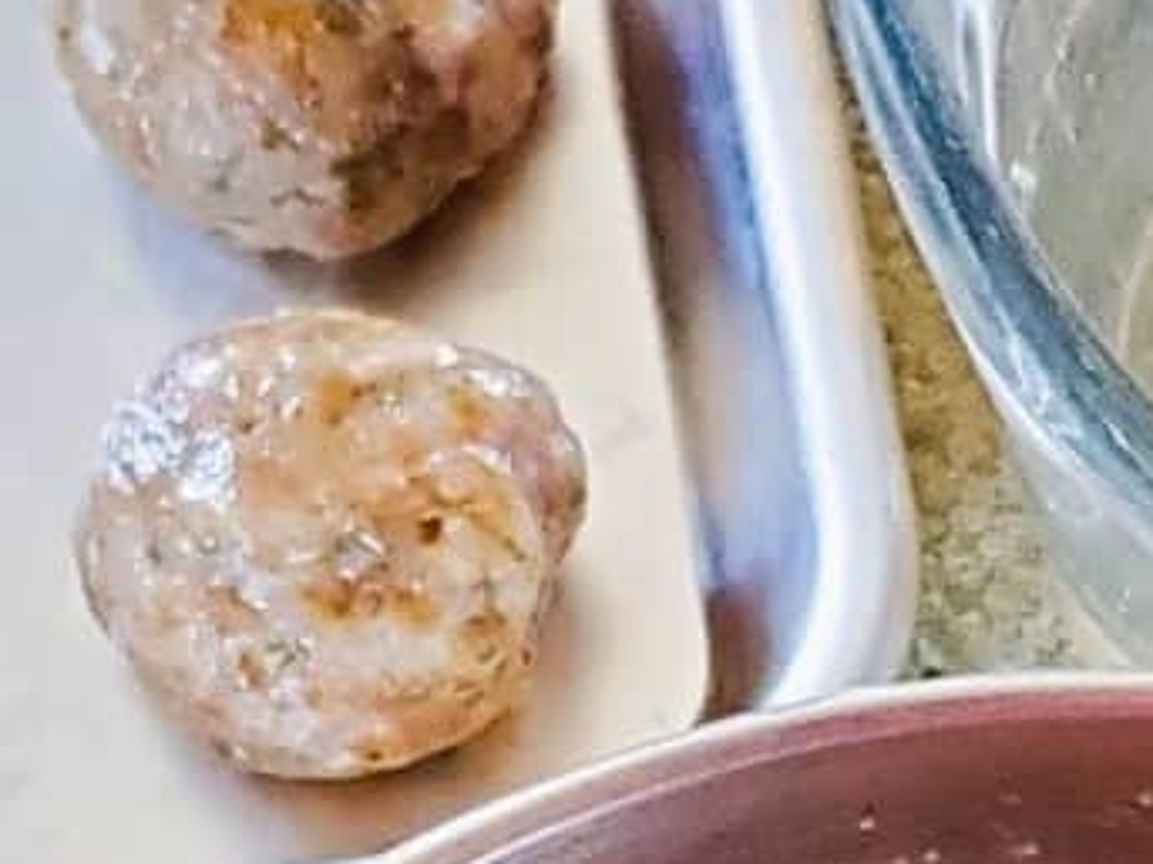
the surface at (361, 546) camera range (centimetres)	42.5
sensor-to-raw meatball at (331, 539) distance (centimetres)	42.6
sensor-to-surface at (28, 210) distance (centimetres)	47.0
